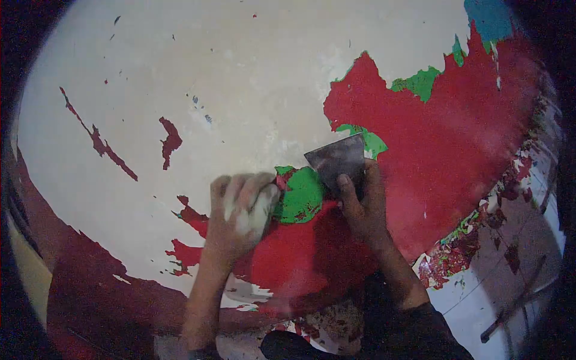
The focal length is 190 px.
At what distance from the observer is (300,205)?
11.05 inches

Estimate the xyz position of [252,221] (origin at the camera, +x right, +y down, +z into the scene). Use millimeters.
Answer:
(-40, 37, 199)

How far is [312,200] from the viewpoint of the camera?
0.277 meters

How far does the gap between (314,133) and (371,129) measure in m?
0.082

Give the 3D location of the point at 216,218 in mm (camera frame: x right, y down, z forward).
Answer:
(-87, 38, 211)

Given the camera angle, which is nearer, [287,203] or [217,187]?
[217,187]

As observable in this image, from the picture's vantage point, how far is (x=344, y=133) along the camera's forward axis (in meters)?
0.218

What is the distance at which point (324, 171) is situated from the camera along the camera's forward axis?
23.6cm

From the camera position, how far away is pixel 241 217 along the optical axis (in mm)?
196

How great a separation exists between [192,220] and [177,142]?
0.128 m

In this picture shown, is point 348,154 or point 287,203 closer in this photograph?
point 348,154

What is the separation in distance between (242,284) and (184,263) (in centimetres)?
15.7

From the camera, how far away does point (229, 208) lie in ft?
0.657

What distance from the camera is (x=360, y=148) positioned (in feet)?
0.690

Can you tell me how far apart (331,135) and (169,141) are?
193mm

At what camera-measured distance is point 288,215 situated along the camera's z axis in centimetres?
29.0

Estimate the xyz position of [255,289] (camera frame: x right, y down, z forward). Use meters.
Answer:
(-0.089, 0.278, 0.446)

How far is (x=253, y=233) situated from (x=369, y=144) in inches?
7.53

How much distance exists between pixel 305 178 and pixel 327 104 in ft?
0.333

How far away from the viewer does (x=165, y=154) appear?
7.24 inches
